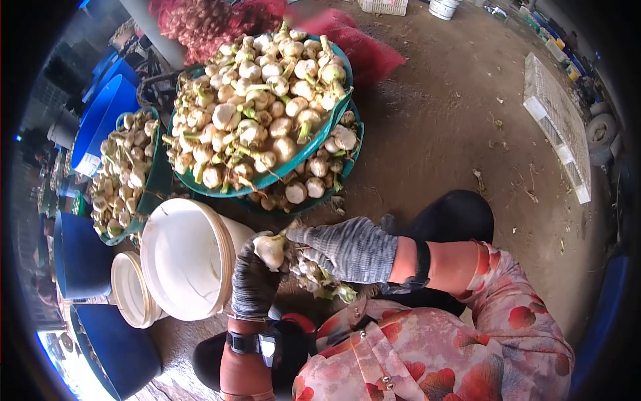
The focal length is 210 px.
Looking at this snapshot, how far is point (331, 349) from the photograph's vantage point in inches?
10.02

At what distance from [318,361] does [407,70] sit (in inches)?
48.43

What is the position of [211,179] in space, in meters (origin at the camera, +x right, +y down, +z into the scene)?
(-0.247, -0.056, 0.412)

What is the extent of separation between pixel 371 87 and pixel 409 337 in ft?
3.03

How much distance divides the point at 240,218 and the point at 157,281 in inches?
18.69

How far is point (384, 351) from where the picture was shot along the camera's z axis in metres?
0.21

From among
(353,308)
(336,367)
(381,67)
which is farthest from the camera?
(381,67)

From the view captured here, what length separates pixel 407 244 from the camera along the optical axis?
0.854 feet

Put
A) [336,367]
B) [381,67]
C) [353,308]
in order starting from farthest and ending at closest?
[381,67] > [353,308] > [336,367]

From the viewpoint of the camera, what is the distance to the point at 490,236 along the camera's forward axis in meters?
0.30

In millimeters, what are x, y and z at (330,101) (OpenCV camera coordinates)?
(18, -229, 416)

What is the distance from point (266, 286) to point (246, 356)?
131mm

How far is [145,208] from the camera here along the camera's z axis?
17.41 inches

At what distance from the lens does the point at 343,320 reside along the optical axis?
1.218 feet

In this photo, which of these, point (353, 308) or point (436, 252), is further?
point (353, 308)

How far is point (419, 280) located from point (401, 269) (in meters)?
0.03

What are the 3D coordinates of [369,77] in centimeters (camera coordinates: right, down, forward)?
(21.2, -56.8, 77.8)

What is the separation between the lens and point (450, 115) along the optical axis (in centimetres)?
79.8

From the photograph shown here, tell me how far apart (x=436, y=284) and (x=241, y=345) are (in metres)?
0.31

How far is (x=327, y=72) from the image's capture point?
0.39m

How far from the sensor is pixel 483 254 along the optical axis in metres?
0.23

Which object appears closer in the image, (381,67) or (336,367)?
(336,367)
